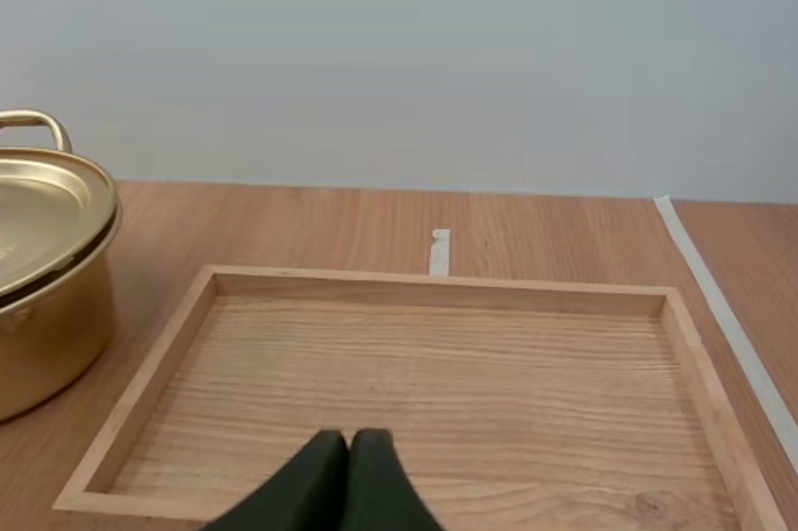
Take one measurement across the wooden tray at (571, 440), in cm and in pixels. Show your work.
True size ~ 25.9 cm
Opposite edges: (116, 406), (747, 444)
Size in pixels = sqrt((747 - 116)**2 + (444 - 406)**2) = 632 px
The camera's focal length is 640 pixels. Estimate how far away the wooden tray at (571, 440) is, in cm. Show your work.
Depth = focal length * true size / size in pixels = 640 * 25.9 / 632 = 26.2 cm
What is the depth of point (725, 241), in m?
0.43
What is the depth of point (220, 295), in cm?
35.5
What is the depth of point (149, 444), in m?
0.27
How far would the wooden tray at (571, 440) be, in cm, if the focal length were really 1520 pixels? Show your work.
Depth = focal length * true size / size in pixels = 1520 * 25.9 / 632 = 62.3 cm
